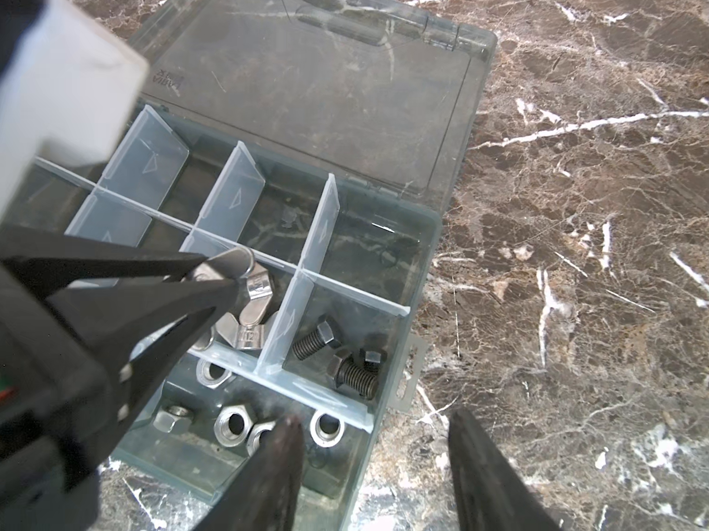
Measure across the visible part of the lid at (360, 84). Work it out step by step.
Real span ≈ 32.8 cm
Edge pixels: (156, 13), (471, 123)
Span in the image = √((471 − 156)² + (123 − 13)²) = 334 px
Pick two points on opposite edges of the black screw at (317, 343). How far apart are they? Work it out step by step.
Real span ≈ 3.6 cm
Edge pixels: (301, 360), (337, 324)
Span in the image = √((337 − 301)² + (360 − 324)²) = 51 px
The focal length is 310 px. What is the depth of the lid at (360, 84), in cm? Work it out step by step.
Distance from the camera = focal length × real span ÷ span in the image = 310 × 32.8 ÷ 334 = 30.4 cm
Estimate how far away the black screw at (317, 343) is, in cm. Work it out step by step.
Distance from the camera = focal length × real span ÷ span in the image = 310 × 3.6 ÷ 51 = 21.9 cm
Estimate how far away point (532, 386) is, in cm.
23.3
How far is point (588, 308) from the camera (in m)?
0.248
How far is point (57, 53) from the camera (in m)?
0.056
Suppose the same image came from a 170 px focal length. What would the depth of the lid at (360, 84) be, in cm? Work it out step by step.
Distance from the camera = focal length × real span ÷ span in the image = 170 × 32.8 ÷ 334 = 16.7 cm
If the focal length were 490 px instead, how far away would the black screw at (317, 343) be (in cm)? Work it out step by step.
Distance from the camera = focal length × real span ÷ span in the image = 490 × 3.6 ÷ 51 = 34.6 cm
